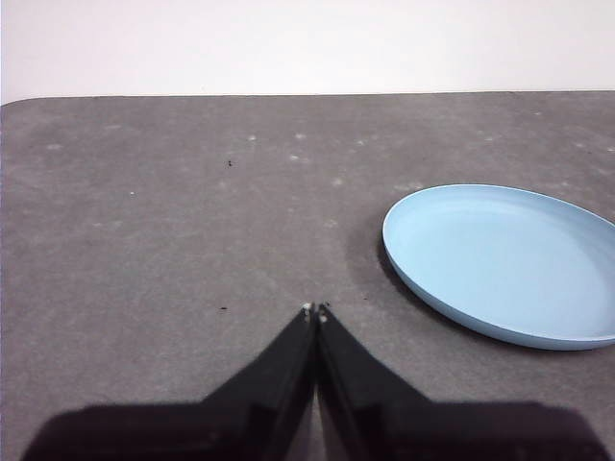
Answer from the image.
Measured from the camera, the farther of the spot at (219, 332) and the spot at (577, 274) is the spot at (577, 274).
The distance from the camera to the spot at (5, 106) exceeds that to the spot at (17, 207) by 25.9cm.
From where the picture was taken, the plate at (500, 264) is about 35.3cm away.
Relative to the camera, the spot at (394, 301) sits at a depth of 31.7cm.
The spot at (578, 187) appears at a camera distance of 48.8cm.
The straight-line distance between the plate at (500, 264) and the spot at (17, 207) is 43.2cm.
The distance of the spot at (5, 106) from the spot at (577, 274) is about 78.4cm.
